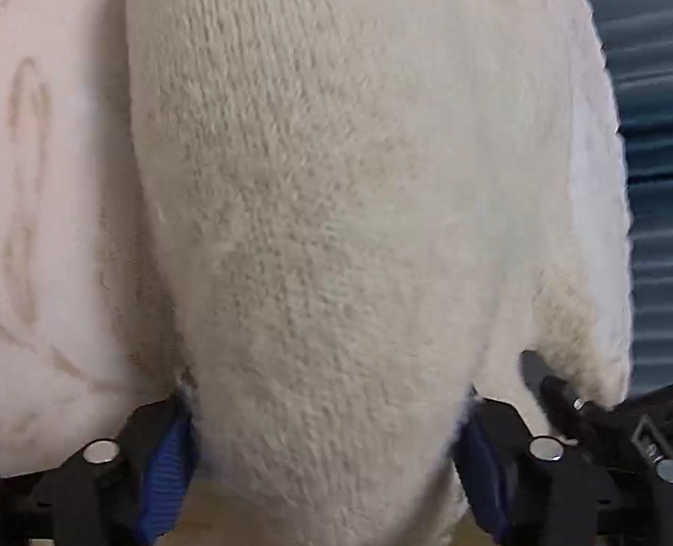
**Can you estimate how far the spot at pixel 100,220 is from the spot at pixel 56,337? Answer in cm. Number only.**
3

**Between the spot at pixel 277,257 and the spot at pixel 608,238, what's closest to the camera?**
spot at pixel 277,257

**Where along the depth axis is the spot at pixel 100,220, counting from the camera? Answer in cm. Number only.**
11

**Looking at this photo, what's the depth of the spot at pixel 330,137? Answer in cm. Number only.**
9

